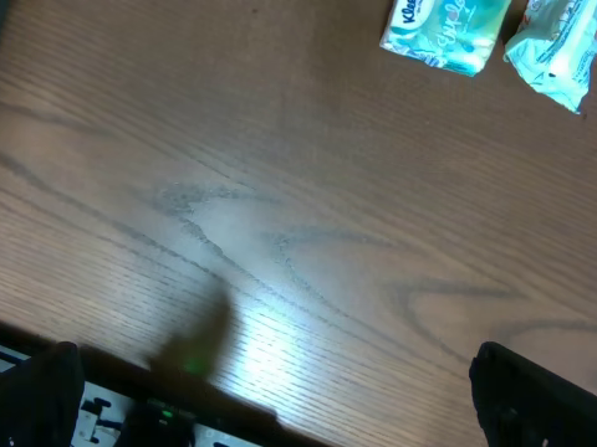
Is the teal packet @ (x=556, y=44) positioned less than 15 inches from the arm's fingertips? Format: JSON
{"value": true}
